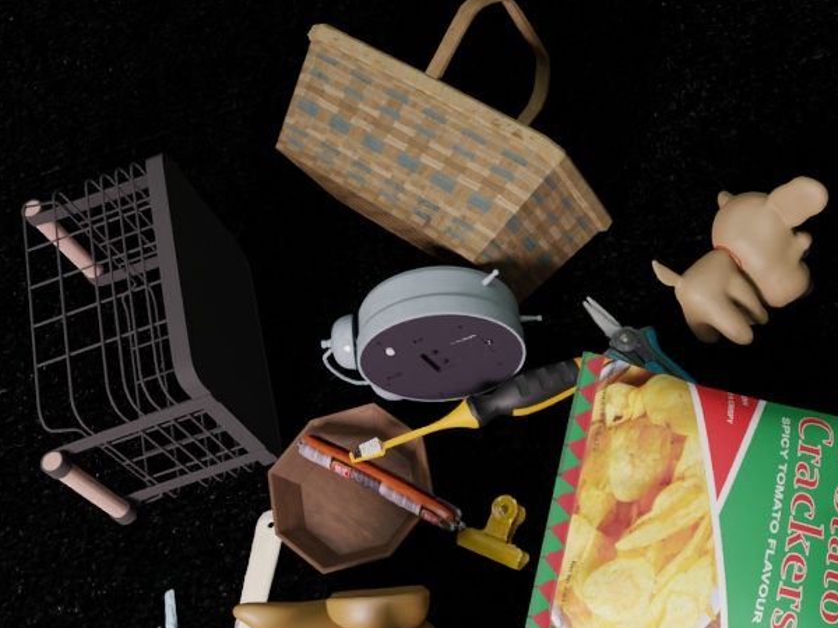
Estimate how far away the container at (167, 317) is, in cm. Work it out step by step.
Edges: (116, 170), (172, 492)
Real size ≈ 25.0 cm
Size in pixels = √((172 − 116)² + (492 − 170)²) = 327 px
Focal length ≈ 1280 px
Depth = focal length × real size ÷ size in pixels = 1280 × 25.0 ÷ 327 = 97.9 cm
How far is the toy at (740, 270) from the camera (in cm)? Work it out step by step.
Edges: (684, 317), (827, 191)
Real size ≈ 13.8 cm
Size in pixels = √((827 − 684)² + (317 − 191)²) = 191 px
Depth = focal length × real size ÷ size in pixels = 1280 × 13.8 ÷ 191 = 92.5 cm
